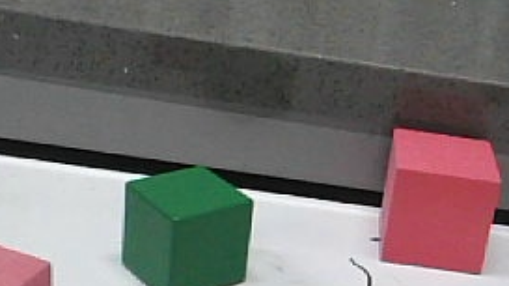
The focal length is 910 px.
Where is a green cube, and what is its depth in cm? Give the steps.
Position in the image: (189, 221)
Endpoints: (123, 231), (249, 239)
Span in pixels = √((249 - 123)² + (239 - 231)²) = 126 px
Physical span ≈ 6.5 cm
Depth = focal length · physical span / span in pixels = 910 · 6.5 / 126 = 46.9 cm
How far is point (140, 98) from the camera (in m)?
0.575
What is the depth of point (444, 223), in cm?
51.7
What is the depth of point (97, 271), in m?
0.477
